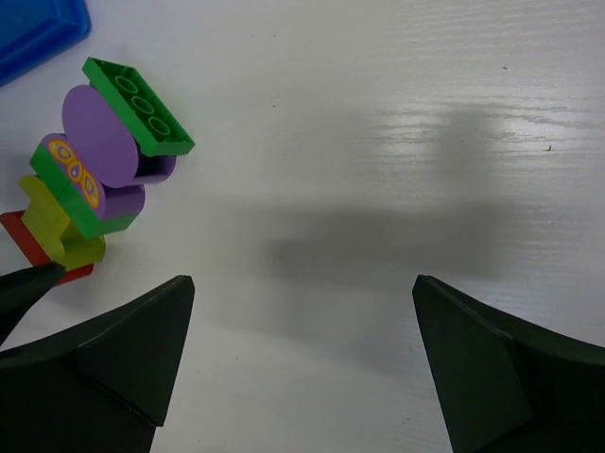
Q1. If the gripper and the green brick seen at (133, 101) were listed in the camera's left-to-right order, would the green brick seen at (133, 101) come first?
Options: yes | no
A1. yes

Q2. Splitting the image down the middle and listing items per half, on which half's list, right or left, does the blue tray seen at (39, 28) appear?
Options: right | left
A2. left

